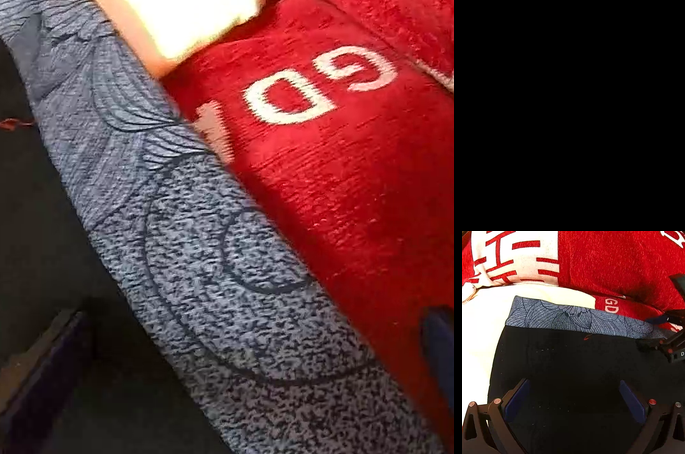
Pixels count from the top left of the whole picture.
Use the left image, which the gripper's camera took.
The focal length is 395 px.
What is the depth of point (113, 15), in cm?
16.1
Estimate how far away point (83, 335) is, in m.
0.098
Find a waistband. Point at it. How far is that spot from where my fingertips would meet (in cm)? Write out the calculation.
Where the fingertips would meet: at (258, 307), depth ≈ 12.9 cm
Waistband: at (202, 276), depth ≈ 10.8 cm
Forward = object depth - fingertip depth = 10.8 - 12.9 = -2.1 cm
Right of the fingertips ≈ -1.6 cm
Down from the fingertips ≈ -1.5 cm
Straight-line distance = √(forward² + right² + down²) = √((-2.1)² + (-1.6)² + (-1.5)²) = 3.0 cm
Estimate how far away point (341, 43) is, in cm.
15.8
